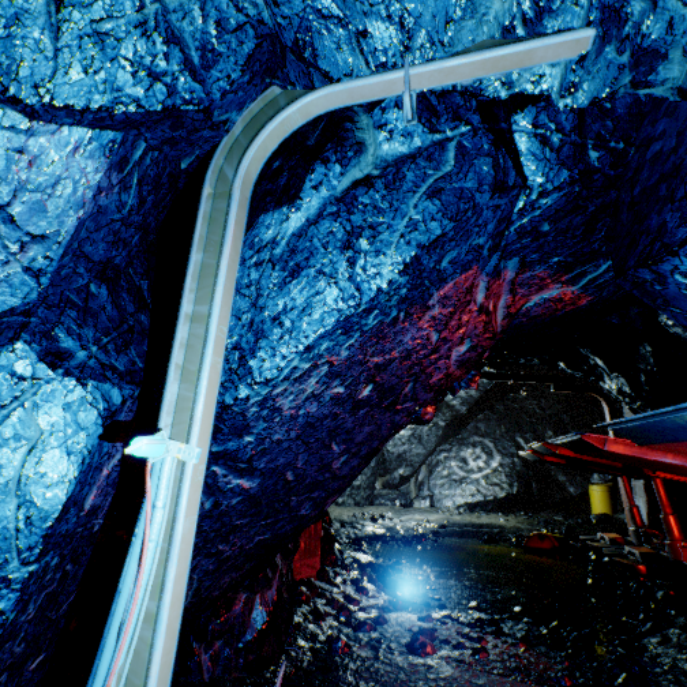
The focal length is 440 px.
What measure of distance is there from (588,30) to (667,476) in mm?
8256

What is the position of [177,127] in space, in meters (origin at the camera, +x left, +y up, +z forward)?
(0.74, 0.95, 1.98)

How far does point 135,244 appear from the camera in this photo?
7.66 feet

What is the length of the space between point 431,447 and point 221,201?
1692 cm

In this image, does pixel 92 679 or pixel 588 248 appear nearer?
pixel 92 679

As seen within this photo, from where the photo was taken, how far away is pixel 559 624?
213 inches

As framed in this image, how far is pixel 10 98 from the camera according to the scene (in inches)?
60.7

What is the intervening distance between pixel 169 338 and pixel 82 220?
0.70 m

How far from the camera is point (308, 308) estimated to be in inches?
85.7

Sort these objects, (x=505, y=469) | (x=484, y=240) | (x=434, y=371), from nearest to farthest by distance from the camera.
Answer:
1. (x=484, y=240)
2. (x=434, y=371)
3. (x=505, y=469)

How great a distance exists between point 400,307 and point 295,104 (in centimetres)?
111

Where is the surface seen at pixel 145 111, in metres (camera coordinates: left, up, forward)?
(0.79, 0.92, 1.78)

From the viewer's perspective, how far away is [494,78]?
204 centimetres

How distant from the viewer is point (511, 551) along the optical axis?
10.5 m

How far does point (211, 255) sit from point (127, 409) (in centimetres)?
91

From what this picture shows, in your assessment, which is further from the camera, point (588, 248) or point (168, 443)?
point (588, 248)

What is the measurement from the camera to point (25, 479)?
1.83 meters

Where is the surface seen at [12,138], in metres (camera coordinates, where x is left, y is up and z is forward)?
(1.23, 0.76, 1.64)

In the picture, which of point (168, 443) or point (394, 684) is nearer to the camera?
point (168, 443)

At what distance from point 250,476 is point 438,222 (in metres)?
1.86

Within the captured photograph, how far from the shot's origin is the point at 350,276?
2183 mm

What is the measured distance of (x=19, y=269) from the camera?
1.86 metres

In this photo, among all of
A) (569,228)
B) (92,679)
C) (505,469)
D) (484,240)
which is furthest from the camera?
(505,469)
